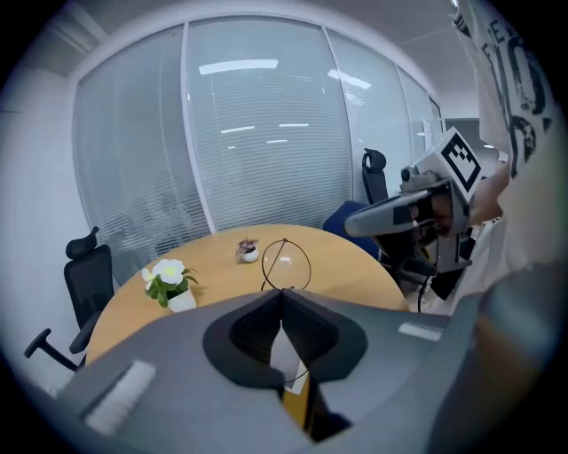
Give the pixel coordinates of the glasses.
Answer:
(286, 265)

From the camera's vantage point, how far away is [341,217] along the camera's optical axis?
0.841 m

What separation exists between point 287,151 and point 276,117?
228 mm

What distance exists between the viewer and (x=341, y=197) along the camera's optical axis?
3.339 feet

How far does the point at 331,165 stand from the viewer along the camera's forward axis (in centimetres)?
90.9

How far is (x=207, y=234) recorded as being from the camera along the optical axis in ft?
2.675

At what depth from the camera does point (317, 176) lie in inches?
35.71

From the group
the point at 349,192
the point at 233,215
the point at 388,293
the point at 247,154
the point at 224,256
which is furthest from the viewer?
the point at 349,192

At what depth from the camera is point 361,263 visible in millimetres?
369

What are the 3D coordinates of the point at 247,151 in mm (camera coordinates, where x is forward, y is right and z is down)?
(729, -204, -445)

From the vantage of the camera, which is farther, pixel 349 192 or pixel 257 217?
pixel 349 192

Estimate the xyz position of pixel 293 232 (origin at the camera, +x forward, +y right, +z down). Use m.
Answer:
(0.656, 0.059, 0.037)

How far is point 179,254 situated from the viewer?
1.934ft

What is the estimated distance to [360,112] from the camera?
2.698 ft

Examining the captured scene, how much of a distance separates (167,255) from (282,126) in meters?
1.018

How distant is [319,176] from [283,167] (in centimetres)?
27.9

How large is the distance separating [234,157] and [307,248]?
2.161 ft
